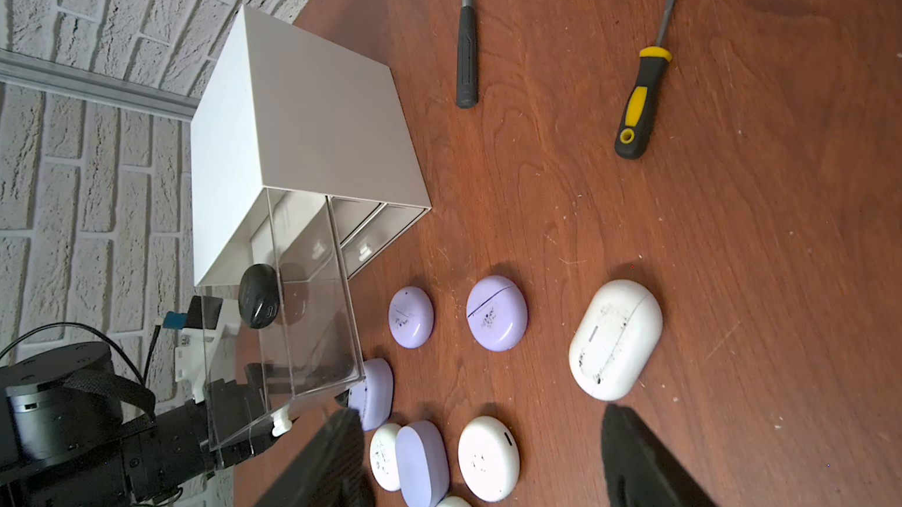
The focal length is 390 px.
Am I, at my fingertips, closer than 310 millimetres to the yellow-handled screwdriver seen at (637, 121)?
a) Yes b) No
a) Yes
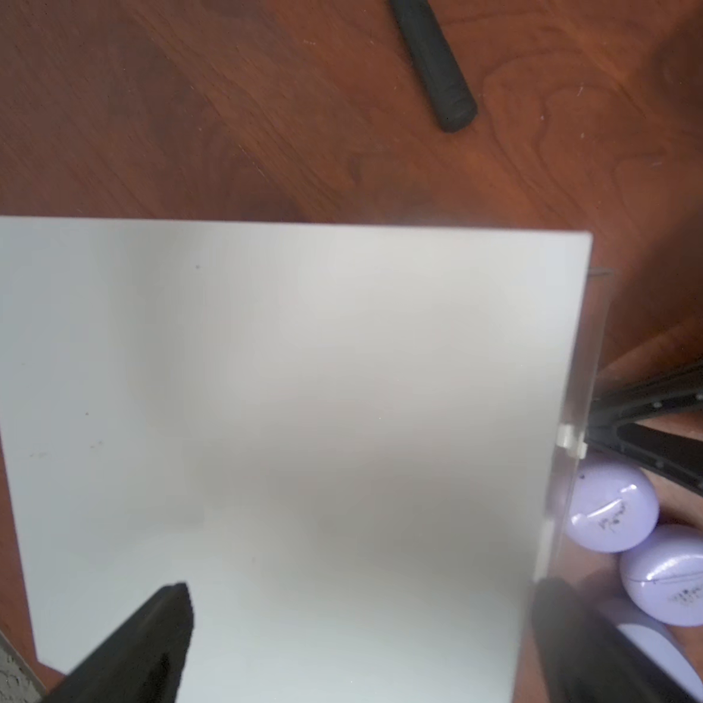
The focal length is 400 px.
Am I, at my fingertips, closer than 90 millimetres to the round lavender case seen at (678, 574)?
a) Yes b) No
b) No
